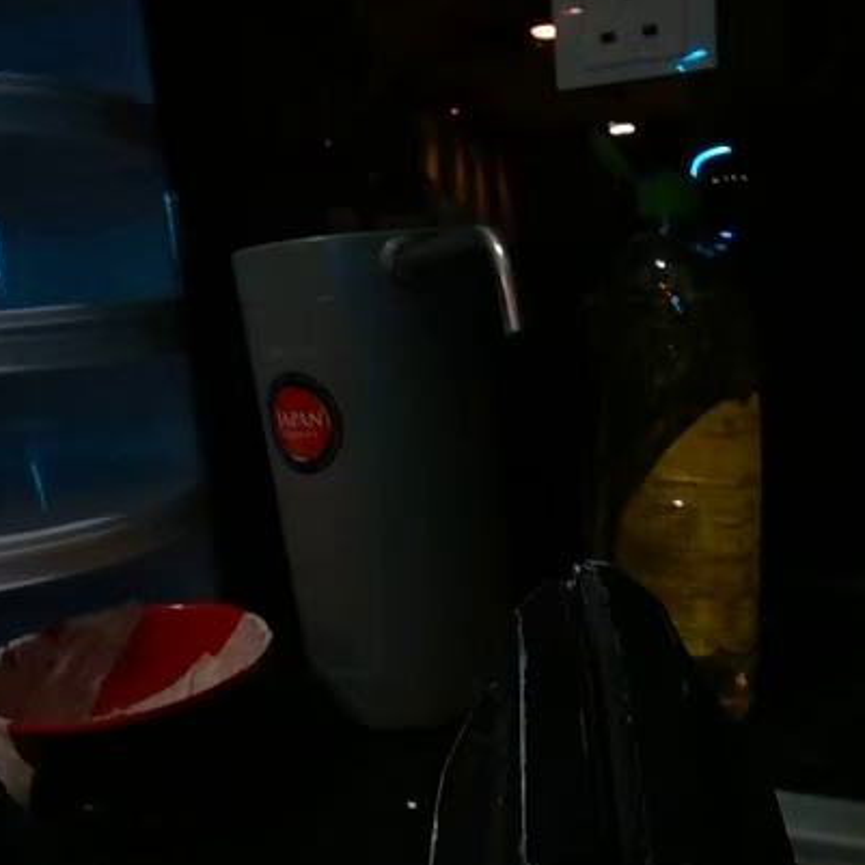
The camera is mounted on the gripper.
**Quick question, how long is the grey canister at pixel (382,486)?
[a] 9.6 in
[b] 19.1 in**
a

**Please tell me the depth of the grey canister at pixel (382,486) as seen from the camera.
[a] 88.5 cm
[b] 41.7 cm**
b

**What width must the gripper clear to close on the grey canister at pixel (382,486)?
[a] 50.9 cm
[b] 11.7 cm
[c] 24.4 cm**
b

